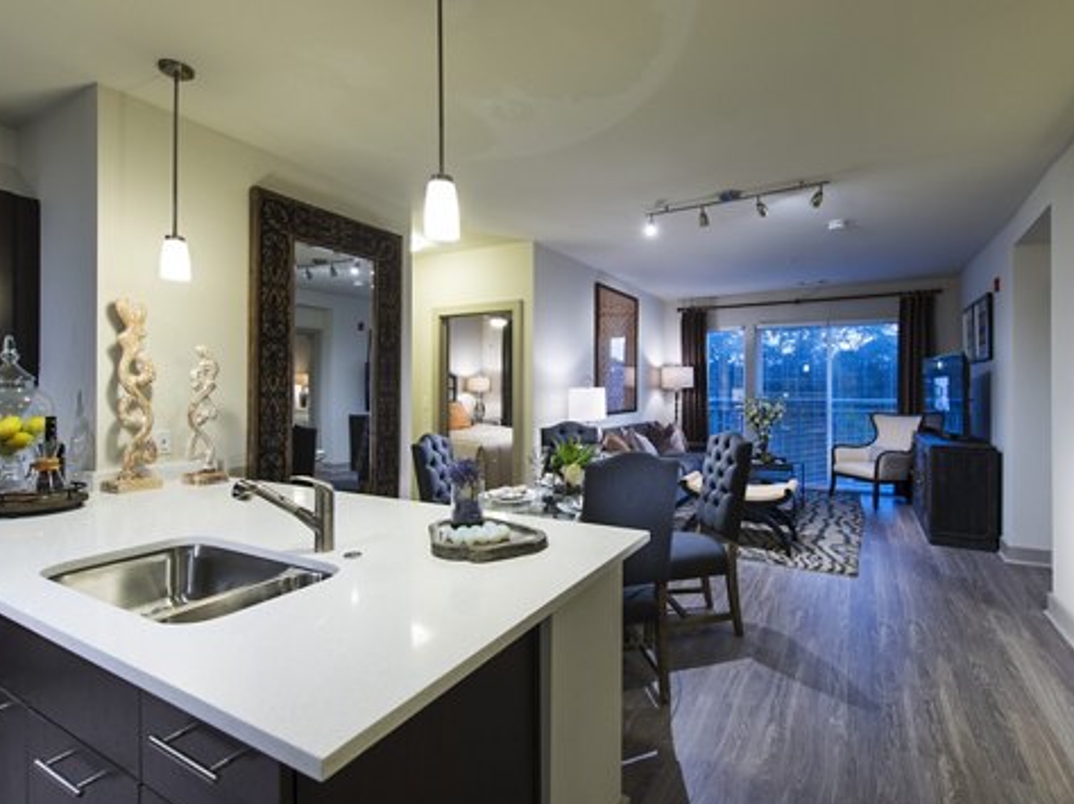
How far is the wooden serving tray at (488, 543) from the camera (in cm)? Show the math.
Edge pixels: (430, 542), (548, 538)
Physical size ≈ 29.4 cm
Size in pixels = √((548 - 430)² + (542 - 538)²) = 118 px
Focal length ≈ 580 px
Distance = focal length × physical size / size in pixels = 580 × 29.4 / 118 = 144.5 cm
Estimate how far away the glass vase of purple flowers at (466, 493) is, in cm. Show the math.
Edge pixels: (466, 459), (466, 526)
Physical size ≈ 18.5 cm
Size in pixels = 526 - 459 = 67 px
Distance = focal length × physical size / size in pixels = 580 × 18.5 / 67 = 160.1 cm
